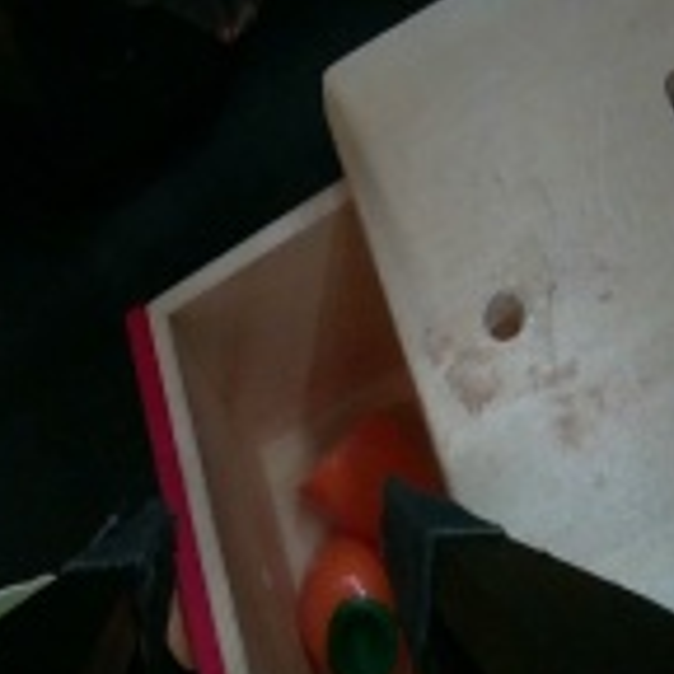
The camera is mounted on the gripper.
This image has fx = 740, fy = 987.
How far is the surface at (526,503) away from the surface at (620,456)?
about 0.8 inches
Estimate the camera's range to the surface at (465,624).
about 4.2 inches
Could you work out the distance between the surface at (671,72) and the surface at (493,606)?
about 5.0 inches
